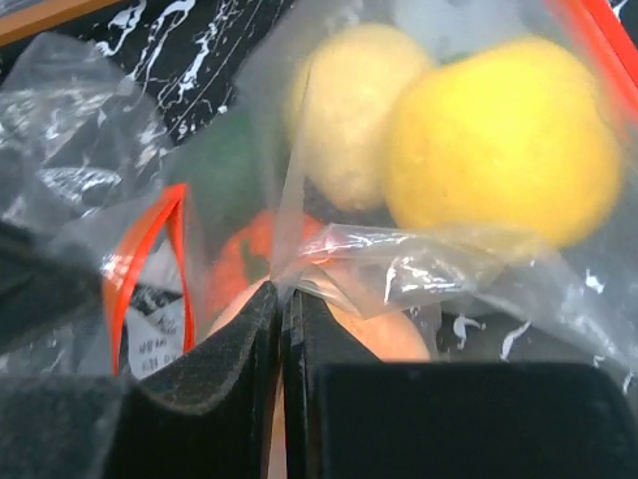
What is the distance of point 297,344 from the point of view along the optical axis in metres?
0.097

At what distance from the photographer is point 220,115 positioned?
340mm

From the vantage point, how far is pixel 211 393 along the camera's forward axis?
0.067 m

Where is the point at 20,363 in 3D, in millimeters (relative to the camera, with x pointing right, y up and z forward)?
(-151, -63, 255)

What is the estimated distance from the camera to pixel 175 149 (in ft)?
1.115

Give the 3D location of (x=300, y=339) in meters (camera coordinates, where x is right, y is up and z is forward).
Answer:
(-0.004, -0.019, 0.099)

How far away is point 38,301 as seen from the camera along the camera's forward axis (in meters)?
0.203

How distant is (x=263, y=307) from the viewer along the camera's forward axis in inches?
4.58

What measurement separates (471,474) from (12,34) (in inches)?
17.52

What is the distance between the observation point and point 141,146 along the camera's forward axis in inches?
13.63

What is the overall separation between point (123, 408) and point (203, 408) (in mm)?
16

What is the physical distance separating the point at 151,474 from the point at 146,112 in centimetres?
34.1

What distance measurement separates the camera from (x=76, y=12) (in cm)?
36.7

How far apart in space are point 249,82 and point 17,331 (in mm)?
215

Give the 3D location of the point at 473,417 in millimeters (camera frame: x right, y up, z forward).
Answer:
(10, -11, 32)

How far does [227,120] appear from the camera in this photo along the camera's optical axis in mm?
339

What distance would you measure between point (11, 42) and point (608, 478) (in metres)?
0.479
